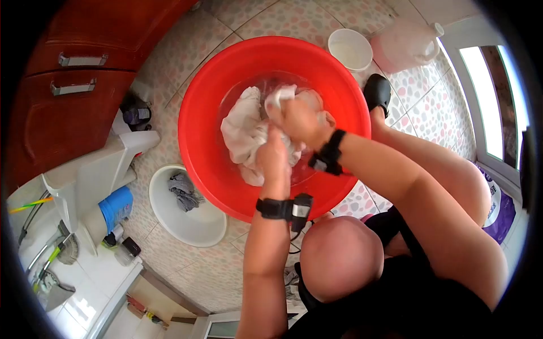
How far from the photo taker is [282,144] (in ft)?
1.012

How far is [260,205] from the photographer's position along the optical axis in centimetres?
30.2

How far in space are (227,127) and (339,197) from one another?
35.2cm

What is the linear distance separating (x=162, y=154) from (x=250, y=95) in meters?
0.464

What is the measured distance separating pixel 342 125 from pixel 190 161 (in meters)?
0.421

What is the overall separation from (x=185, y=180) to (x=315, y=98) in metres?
0.512

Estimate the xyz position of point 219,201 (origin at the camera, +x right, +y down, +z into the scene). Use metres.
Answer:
(-0.139, 0.087, 0.468)

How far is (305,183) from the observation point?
1.740 ft

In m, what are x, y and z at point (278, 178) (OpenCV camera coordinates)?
(0.016, 0.015, 0.303)

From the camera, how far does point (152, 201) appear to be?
0.555 metres

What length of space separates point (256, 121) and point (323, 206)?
0.296 metres

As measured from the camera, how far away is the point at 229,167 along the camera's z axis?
0.519 metres

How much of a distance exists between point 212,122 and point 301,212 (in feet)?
1.131

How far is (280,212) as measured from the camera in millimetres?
294

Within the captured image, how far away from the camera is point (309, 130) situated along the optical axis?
298mm

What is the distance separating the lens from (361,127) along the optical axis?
0.357 metres

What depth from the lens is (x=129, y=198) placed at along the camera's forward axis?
736 mm

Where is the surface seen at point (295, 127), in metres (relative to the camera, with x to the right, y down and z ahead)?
(0.047, -0.076, 0.304)
